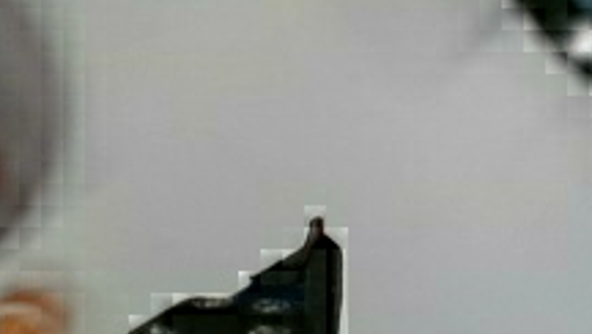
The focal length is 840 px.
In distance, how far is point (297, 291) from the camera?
131mm

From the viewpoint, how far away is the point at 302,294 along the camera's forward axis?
0.13 m

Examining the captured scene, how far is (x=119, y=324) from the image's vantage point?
556 mm

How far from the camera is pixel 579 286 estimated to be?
1.698 ft

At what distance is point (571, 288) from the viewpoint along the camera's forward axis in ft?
1.70

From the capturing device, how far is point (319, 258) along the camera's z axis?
0.14 m

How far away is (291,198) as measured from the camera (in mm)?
540

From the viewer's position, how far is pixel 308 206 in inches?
21.26
